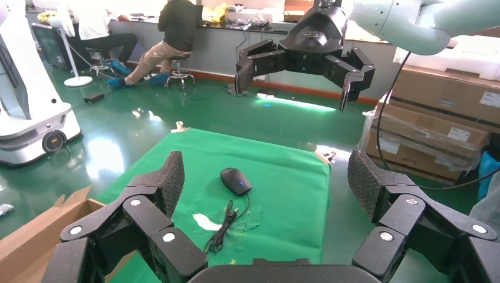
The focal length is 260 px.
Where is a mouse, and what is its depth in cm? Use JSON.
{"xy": [235, 180], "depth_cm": 70.9}
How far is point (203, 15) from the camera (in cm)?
320.6
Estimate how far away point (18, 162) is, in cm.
192.7
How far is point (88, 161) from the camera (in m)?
2.03
